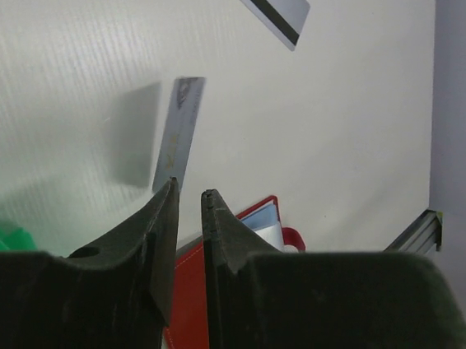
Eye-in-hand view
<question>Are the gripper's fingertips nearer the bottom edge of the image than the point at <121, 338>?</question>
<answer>no</answer>
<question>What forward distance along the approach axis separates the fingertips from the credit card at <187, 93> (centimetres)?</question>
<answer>8.8 centimetres</answer>
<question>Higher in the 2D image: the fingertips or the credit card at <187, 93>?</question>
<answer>the credit card at <187, 93></answer>
